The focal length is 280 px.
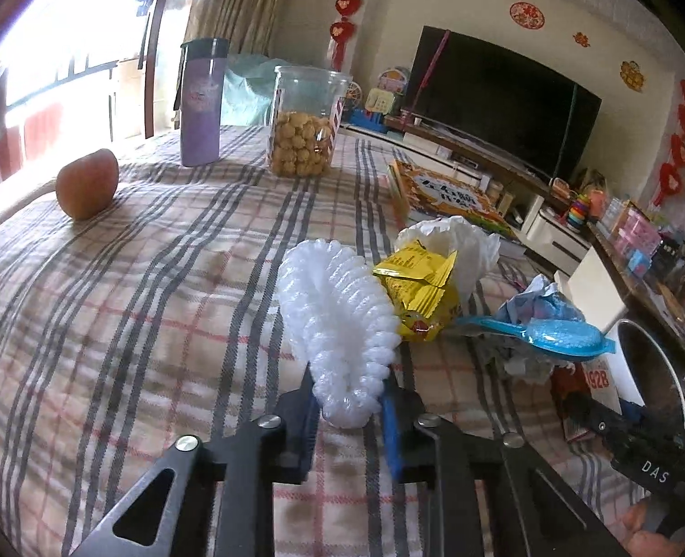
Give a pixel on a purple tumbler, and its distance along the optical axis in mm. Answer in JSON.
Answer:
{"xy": [201, 101], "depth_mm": 291}

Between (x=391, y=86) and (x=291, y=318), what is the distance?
2.148 m

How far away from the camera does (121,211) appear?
23.6 cm

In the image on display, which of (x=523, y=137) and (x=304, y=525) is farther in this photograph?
(x=523, y=137)

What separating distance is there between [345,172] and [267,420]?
1.242 ft

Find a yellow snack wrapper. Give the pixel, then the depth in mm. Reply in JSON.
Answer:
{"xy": [421, 300], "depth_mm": 123}

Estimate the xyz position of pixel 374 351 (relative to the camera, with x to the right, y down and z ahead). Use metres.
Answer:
(0.012, 0.028, 0.104)

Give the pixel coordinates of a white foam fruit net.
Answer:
[340,323]

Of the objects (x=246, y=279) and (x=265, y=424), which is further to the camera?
(x=246, y=279)

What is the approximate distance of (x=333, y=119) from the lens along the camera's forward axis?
31.7cm

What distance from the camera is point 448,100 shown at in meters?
1.406

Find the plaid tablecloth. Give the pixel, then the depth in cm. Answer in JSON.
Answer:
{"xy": [142, 305], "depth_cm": 14.7}

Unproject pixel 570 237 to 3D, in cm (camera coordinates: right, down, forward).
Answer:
(130.6, -26.7, 120.1)

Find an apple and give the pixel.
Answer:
[88,184]

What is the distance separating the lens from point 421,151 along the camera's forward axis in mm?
1543

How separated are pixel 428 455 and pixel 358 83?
7.785 feet

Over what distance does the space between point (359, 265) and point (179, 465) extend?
10.9 centimetres

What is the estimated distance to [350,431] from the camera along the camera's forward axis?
0.124 m

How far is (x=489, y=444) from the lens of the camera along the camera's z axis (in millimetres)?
63

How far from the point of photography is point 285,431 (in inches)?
2.83

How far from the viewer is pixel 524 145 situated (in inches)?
49.94

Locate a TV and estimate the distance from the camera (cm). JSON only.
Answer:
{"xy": [498, 101], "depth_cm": 122.9}

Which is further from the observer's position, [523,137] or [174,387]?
[523,137]
